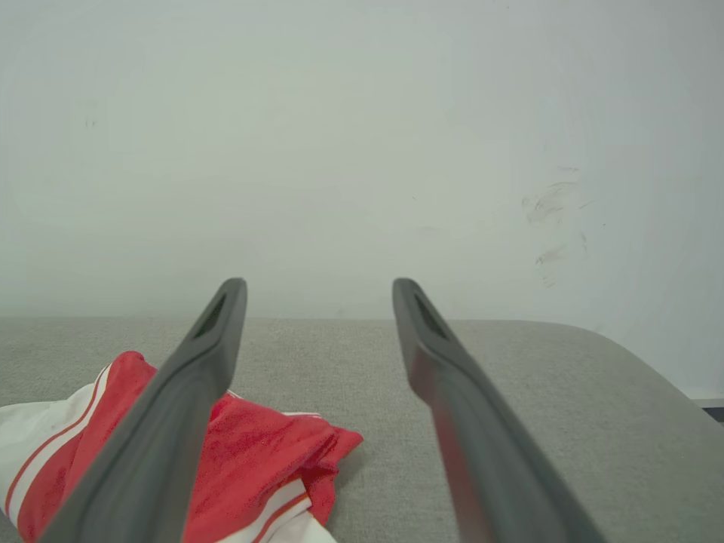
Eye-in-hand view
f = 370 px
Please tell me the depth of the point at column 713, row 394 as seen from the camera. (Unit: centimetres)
The point at column 713, row 394 sits about 78.0 cm away.

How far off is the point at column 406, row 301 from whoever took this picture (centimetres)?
It's roughly 9.6 cm from the lens.

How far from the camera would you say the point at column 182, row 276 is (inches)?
The camera is 24.9 in from the point at column 182, row 276.

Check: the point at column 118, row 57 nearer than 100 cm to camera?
Yes.

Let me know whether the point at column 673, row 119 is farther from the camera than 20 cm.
Yes.

